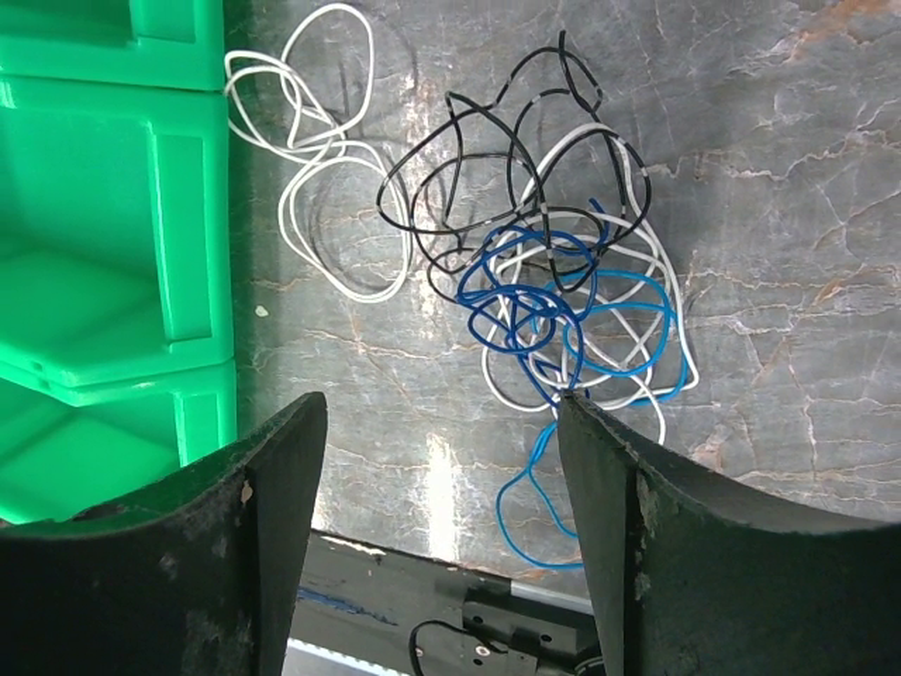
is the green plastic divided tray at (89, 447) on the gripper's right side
no
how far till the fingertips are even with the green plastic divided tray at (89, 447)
Something like 0.089 metres.
